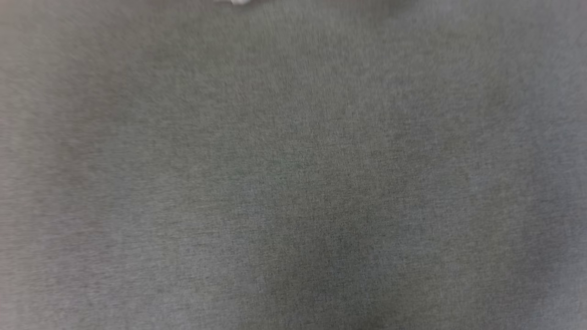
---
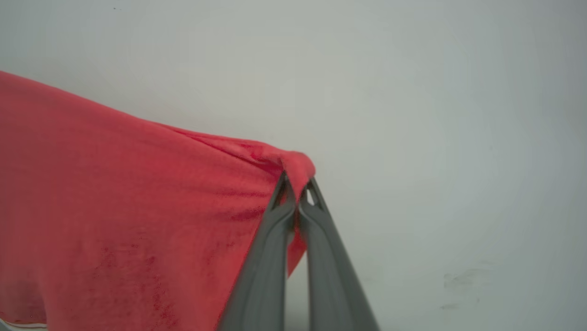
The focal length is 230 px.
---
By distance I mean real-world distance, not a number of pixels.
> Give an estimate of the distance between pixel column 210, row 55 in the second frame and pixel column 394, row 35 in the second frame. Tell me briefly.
The distance is about 9.7 in.
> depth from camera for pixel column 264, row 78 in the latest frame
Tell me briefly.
The depth is 12.3 in.
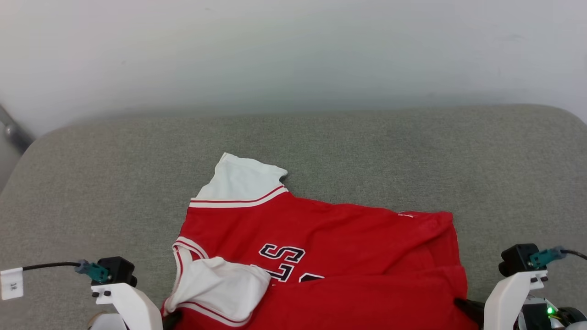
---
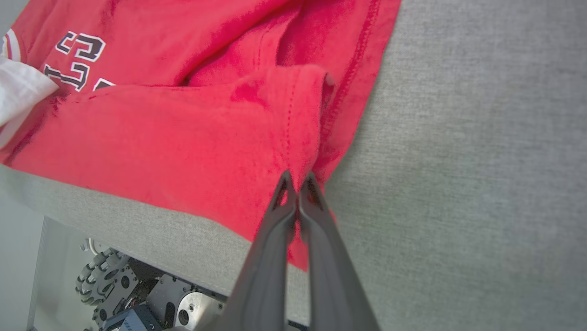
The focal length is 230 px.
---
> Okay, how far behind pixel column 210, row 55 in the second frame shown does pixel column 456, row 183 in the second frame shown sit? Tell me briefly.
by 2.2 in
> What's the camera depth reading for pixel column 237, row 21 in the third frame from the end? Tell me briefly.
About 11.4 in.
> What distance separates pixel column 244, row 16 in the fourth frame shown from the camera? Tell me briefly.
That's 5.3 in.
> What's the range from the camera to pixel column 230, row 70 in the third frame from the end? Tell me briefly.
That's 12.1 in.
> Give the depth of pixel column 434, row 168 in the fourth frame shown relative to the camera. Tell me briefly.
Maybe 4.6 in.
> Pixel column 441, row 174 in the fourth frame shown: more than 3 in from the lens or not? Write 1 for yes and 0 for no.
1
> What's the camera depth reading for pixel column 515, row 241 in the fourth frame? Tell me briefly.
It's roughly 4.2 in from the lens.
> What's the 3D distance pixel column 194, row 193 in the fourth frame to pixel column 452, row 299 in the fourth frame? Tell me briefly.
I'd say 6.7 in.
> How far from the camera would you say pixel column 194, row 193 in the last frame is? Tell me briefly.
Maybe 6.5 in.
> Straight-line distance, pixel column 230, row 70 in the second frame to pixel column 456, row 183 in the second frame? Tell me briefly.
About 15.0 in apart.
